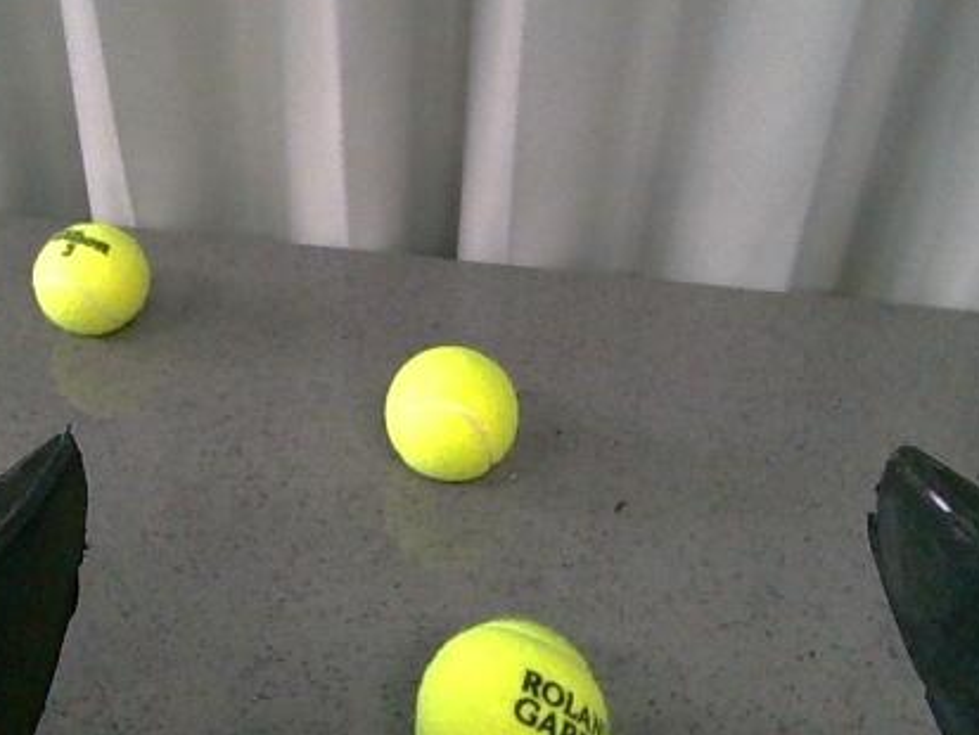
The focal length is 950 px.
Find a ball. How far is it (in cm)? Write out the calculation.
Position in the image: (451, 404)
Endpoints: (451, 347), (451, 480)
Span in pixels = 480 - 347 = 133 px
Physical span ≈ 6.5 cm
Distance from the camera = focal length × physical span / span in pixels = 950 × 6.5 / 133 = 46.4 cm
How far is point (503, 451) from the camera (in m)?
0.470
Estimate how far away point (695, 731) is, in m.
0.368
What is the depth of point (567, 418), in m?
0.527
